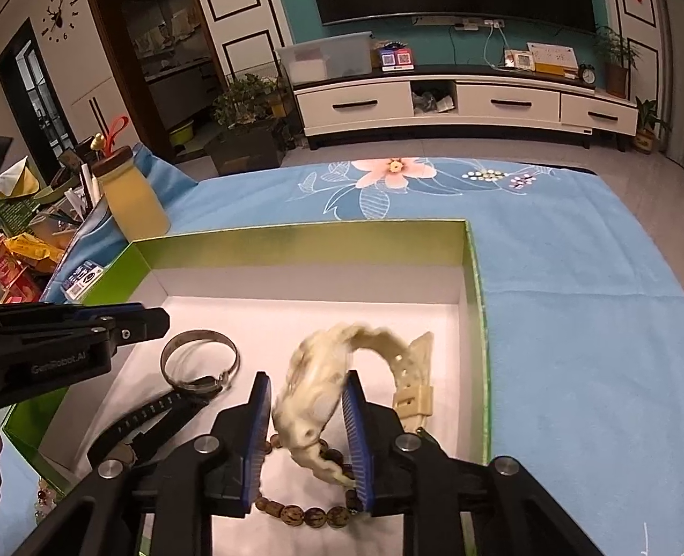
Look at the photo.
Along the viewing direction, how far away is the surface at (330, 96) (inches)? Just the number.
60.5

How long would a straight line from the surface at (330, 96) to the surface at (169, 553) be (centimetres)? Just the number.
179.9

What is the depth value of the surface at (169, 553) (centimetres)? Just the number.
3.7

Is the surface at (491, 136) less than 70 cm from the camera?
no

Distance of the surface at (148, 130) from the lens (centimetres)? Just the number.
214.5

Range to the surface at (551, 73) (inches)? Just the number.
53.3

